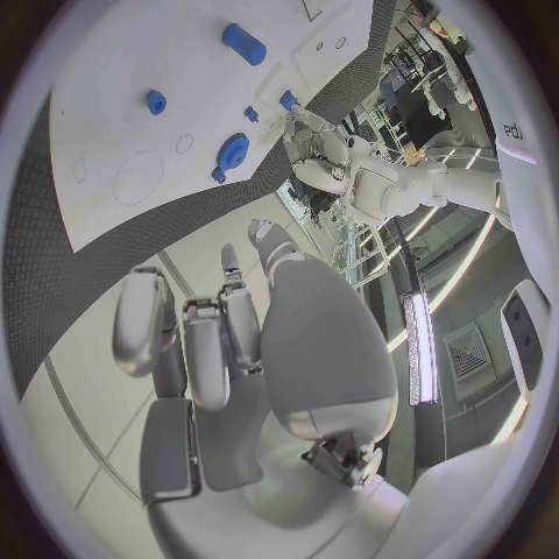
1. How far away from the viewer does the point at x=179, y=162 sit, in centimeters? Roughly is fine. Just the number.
16
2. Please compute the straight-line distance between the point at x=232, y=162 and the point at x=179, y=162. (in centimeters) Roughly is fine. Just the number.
9
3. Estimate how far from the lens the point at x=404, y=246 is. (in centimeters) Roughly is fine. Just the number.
56
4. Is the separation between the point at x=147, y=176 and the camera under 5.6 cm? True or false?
False.
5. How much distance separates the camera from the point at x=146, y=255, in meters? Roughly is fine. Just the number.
0.26
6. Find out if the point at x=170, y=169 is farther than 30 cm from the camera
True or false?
False.
